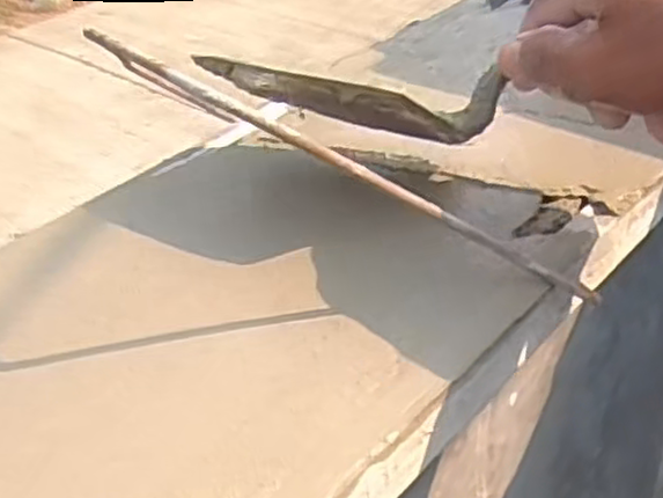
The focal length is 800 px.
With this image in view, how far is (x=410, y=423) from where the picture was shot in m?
0.30

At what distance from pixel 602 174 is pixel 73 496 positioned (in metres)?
0.29

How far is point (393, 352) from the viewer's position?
32.2cm

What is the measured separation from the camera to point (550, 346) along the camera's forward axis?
0.42 metres

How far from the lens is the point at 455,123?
366 mm

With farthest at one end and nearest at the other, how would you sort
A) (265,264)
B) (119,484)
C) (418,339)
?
(265,264), (418,339), (119,484)

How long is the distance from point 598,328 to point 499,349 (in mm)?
160

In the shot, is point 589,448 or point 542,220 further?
point 589,448

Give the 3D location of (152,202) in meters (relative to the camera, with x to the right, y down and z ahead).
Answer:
(-0.096, -0.025, 0.437)

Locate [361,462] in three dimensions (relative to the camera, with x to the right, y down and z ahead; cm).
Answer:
(1.1, 7.4, 27.9)

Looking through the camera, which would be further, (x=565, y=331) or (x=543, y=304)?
(x=565, y=331)

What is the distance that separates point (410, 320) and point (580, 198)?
0.12 m

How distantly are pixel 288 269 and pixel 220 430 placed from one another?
99mm

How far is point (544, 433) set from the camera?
463mm

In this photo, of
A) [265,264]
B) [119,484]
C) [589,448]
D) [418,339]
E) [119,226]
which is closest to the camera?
[119,484]

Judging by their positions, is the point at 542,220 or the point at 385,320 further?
the point at 542,220

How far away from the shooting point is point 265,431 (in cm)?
29.2

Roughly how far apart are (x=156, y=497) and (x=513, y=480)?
24.9cm

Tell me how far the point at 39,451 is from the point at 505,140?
281 mm

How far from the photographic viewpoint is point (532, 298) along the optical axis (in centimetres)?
34.1

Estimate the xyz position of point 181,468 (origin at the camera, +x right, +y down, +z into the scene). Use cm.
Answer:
(-5.2, 7.6, 28.2)

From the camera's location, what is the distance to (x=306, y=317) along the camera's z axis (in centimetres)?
34.6

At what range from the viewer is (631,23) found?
28.8 centimetres
